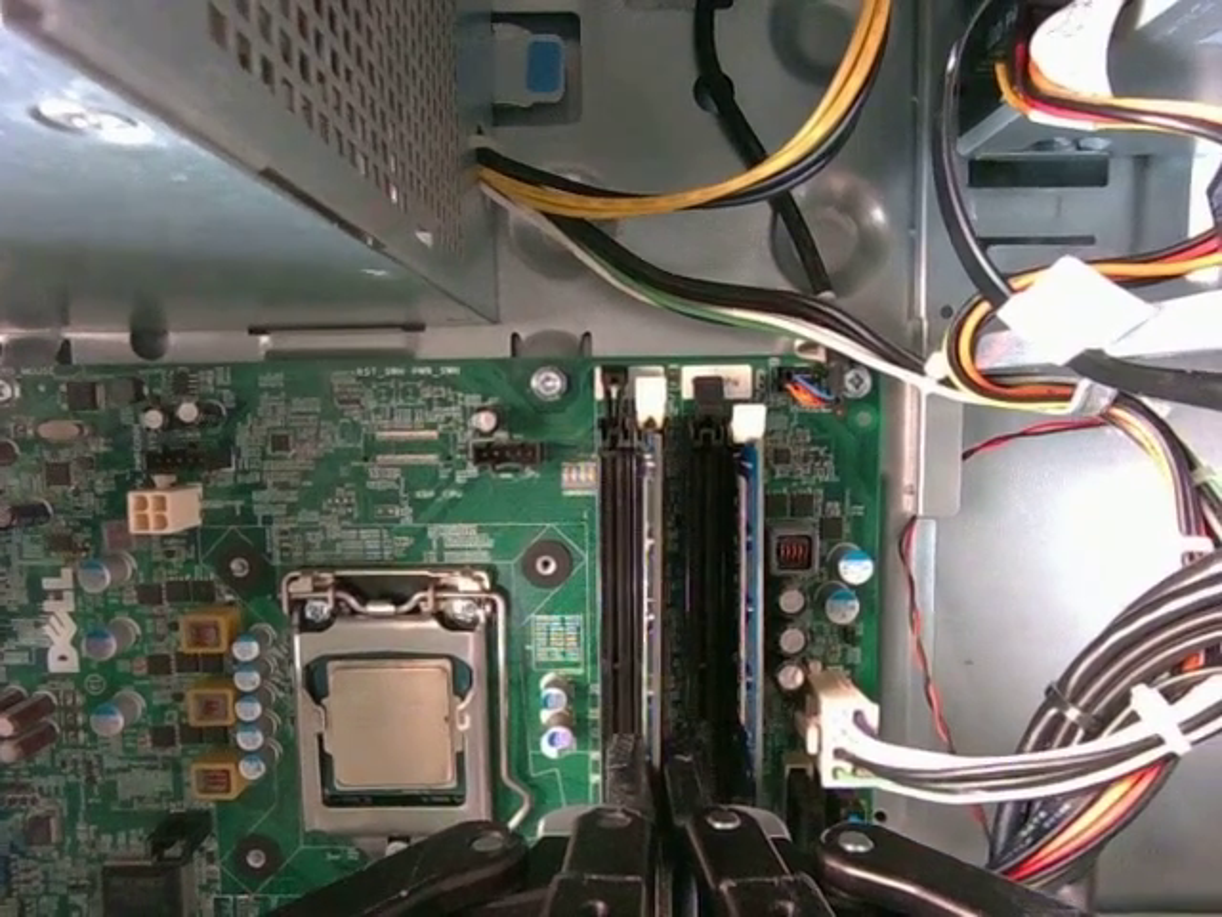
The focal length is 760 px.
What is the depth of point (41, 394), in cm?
18.2
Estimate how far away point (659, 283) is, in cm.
17.1
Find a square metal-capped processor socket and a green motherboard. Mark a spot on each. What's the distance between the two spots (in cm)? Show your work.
Square metal-capped processor socket: pixel (409, 692), depth: about 18.1 cm
Green motherboard: pixel (316, 602), depth: about 18.3 cm
Gap in the image plane: about 3.1 cm
Depth gap = 18.3 - 18.1 = 0.2 cm
Total distance = sqrt(gap in the image plane^2 + depth gap^2) = sqrt(3.1^2 + 0.2^2) = 3.1 cm
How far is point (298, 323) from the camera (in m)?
0.18
